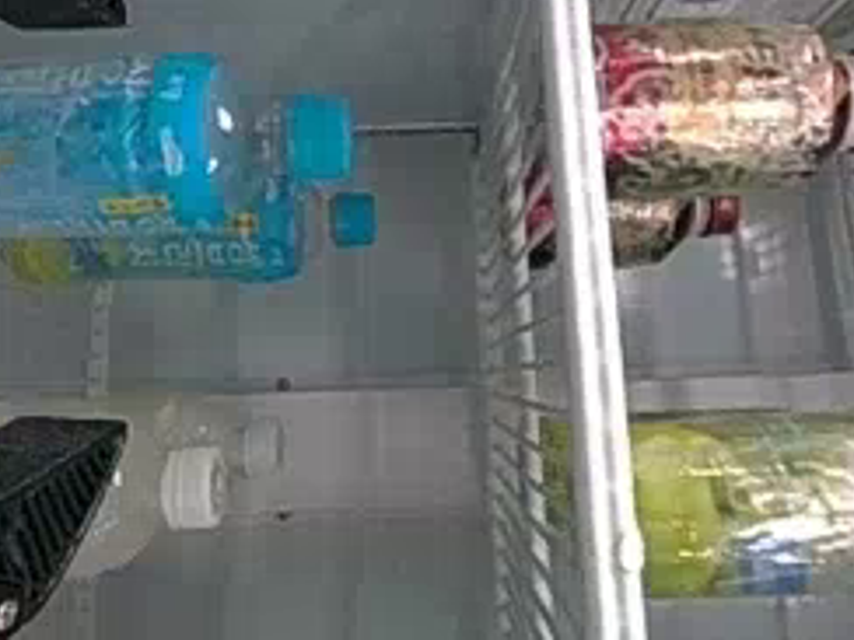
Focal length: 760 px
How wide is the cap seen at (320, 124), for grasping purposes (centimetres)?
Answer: 2 cm.
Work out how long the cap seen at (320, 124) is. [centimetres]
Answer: 3 cm.
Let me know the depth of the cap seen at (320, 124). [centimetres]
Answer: 27 cm.
